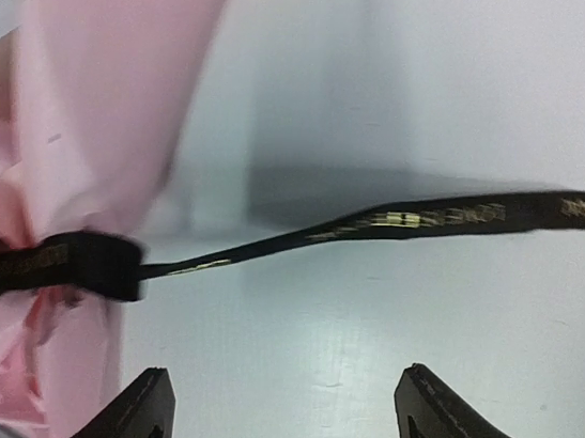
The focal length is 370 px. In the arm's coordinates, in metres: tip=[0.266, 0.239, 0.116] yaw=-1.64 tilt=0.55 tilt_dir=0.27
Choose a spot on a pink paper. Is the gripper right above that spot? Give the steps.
Pink paper: at (110, 51)
Where the gripper would land: (328, 298)
Offset right in the image ≈ -0.097 m
Offset up in the image ≈ 0.131 m
Image right, in the arm's axes = (cos(yaw), sin(yaw)) = (cos(-1.64), sin(-1.64)) = (-0.069, -0.998)
Image up, in the arm's axes = (-sin(yaw), cos(yaw)) = (0.998, -0.069)
Move = offset right × image right + offset up × image up = -0.097 × (-0.069, -0.998) + 0.131 × (0.998, -0.069) = (0.137, 0.088) m
New position = tip + move = (0.266, 0.239) + (0.137, 0.088) = (0.403, 0.327) m
Length of the move = √(0.137² + 0.088²) = 0.163 m
Lined up (within 0.02 m)? 0.163 ≥ 0.02, so no
